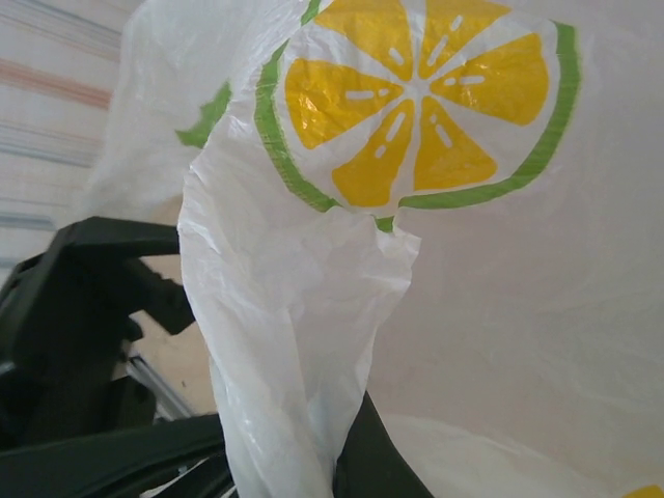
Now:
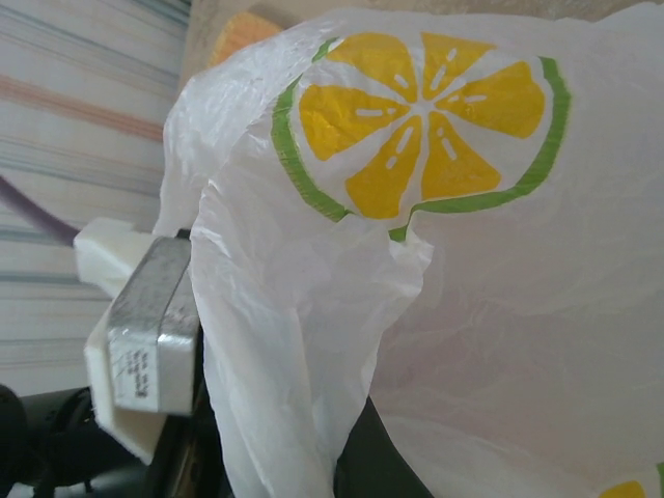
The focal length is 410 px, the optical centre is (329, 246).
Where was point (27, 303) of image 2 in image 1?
hidden
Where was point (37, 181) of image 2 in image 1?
[28, 164]
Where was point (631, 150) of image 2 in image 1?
[661, 108]
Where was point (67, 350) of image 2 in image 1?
hidden
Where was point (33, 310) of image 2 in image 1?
hidden
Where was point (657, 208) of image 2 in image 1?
out of view
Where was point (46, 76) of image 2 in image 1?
[30, 53]
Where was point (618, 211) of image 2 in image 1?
[645, 177]
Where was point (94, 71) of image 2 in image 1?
[82, 47]
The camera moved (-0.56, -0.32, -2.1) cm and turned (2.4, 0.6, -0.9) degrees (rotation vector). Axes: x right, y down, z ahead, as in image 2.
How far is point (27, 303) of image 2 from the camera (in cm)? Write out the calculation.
Match in image 1: hidden, so can't triangulate
Depth by eye: about 68.3 cm
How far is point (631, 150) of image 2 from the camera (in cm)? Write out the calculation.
Match in image 1: (661, 108)
Lens distortion: small
Corrected for the turn = (661, 108) rotated by (-2.4, -0.6, 0.9) degrees = (652, 133)
Parallax in x = 652 - 631 = 21 px
Pixels from centre = 652 - 329 = 323 px
Depth = (focal length * move right - pixels from centre * move ahead) / parallax = (410 * (-0.56) - 323 * (-2.1)) / 21 = (-229.6 - (-678.3)) / 21 = 448.7 / 21 = 21.4 cm
